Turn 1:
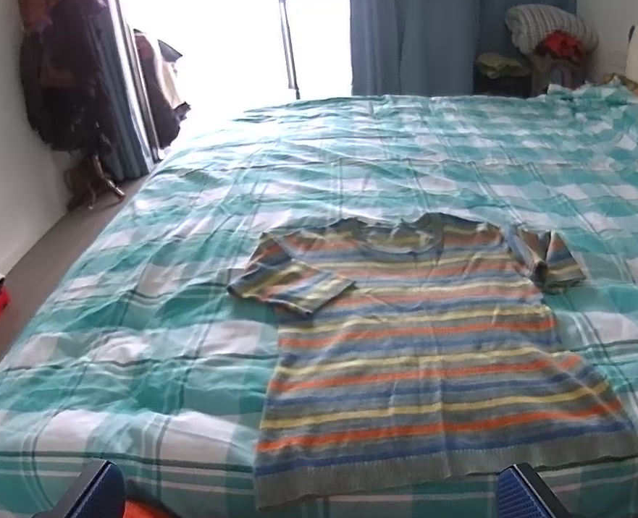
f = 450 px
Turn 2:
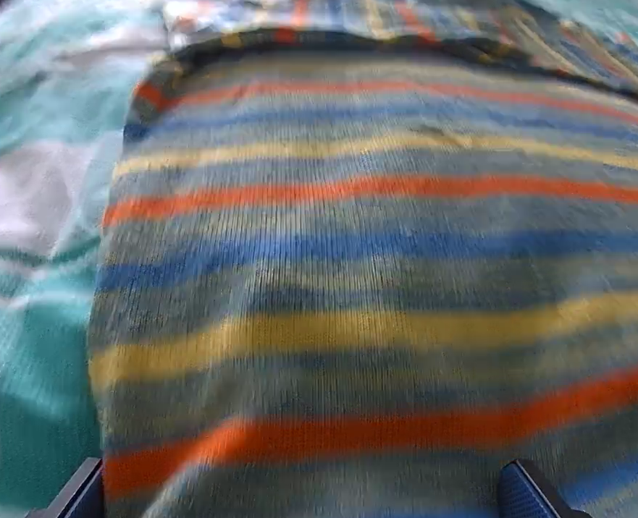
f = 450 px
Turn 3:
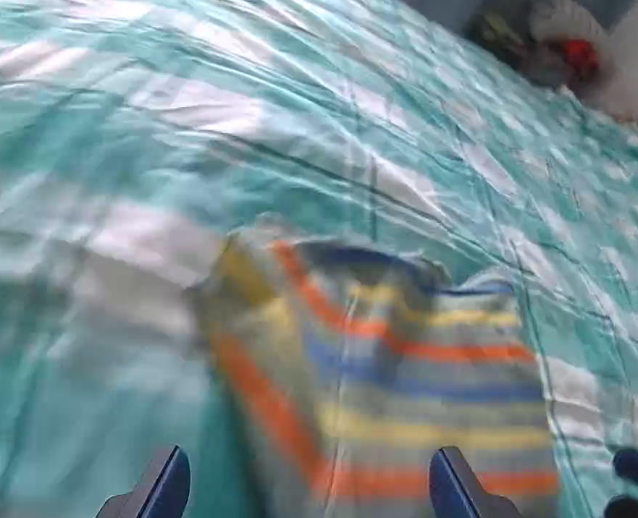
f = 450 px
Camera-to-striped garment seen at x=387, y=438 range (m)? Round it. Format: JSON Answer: {"answer_m": 0.18}
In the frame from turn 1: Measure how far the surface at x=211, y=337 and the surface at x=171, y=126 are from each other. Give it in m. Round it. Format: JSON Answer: {"answer_m": 3.03}
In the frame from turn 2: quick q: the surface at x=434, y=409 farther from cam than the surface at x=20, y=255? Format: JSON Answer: {"answer": false}
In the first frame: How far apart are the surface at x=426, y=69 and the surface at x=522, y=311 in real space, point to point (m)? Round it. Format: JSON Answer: {"answer_m": 2.23}
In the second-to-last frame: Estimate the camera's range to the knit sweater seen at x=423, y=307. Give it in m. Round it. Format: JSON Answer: {"answer_m": 0.12}
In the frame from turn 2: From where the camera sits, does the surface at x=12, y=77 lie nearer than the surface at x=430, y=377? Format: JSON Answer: {"answer": false}
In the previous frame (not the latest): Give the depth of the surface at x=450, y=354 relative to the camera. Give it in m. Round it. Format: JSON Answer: {"answer_m": 0.11}
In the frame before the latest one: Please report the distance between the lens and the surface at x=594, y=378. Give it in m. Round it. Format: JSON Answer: {"answer_m": 0.11}
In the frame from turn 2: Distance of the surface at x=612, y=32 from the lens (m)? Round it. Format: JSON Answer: {"answer_m": 0.43}
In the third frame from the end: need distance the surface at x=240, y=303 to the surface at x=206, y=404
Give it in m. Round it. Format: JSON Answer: {"answer_m": 0.20}
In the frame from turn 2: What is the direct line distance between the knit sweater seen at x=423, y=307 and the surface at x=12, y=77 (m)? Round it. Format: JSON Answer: {"answer_m": 0.35}
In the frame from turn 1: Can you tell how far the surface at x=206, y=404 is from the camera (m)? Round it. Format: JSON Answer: {"answer_m": 0.47}
